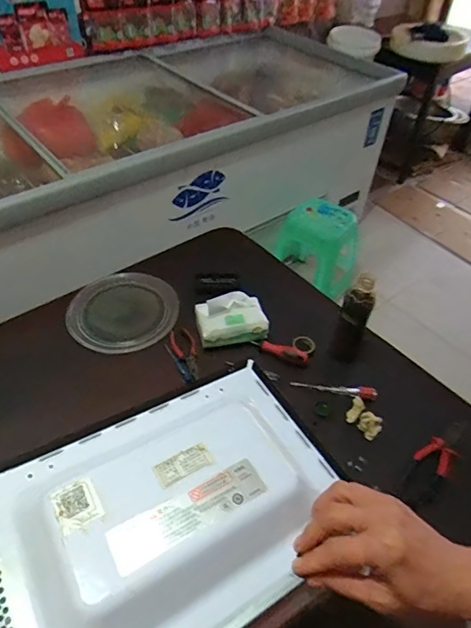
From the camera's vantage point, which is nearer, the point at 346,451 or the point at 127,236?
the point at 346,451

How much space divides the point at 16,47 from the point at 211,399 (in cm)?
209.4

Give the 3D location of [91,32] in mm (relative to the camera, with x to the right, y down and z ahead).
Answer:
(-678, -1325, 2053)

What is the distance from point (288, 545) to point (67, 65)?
2314mm

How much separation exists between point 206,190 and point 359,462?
3.864ft

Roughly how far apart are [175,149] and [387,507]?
1377 millimetres

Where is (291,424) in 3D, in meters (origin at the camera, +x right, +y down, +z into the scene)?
(0.064, 0.127, 0.498)

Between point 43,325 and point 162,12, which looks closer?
point 43,325

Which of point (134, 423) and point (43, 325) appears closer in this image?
point (134, 423)

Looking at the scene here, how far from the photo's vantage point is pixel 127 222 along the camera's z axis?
153.2cm

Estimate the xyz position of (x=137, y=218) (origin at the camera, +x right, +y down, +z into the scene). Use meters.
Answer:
(-0.347, -0.339, 1.537)

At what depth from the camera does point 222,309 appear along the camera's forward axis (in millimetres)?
898

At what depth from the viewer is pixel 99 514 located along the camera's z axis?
0.372m

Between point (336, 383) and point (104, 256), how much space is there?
40.14 inches

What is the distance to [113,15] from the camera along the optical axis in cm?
205.3

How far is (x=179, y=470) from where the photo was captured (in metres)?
0.407

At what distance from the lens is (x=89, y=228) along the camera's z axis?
149.3 cm

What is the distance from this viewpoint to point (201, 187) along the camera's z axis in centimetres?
161.9

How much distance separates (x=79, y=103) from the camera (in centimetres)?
224.4

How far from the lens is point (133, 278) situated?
1034 millimetres

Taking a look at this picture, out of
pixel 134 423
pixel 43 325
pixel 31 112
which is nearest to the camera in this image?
pixel 134 423

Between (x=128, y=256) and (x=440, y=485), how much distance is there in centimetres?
122.7

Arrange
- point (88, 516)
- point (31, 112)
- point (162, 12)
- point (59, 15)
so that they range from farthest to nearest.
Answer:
1. point (162, 12)
2. point (59, 15)
3. point (31, 112)
4. point (88, 516)
